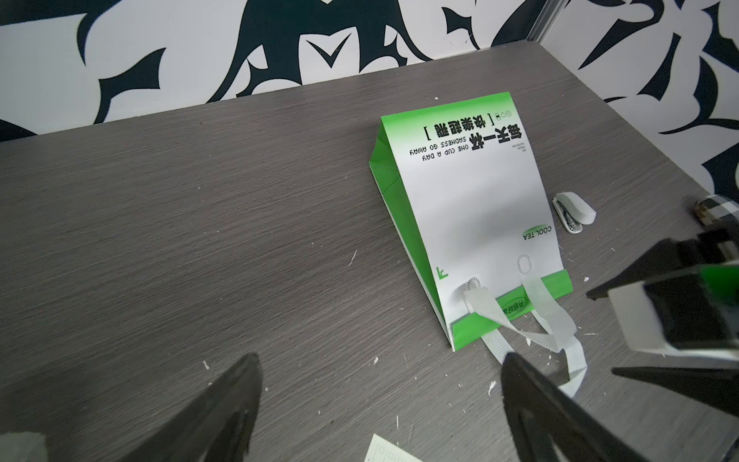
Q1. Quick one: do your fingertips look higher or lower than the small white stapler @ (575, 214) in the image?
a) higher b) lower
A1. b

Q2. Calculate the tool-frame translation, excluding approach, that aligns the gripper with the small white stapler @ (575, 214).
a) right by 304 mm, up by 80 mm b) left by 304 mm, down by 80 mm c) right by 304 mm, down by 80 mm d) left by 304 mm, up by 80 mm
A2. c

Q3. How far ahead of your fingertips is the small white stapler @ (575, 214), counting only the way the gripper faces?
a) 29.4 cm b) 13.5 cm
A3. a

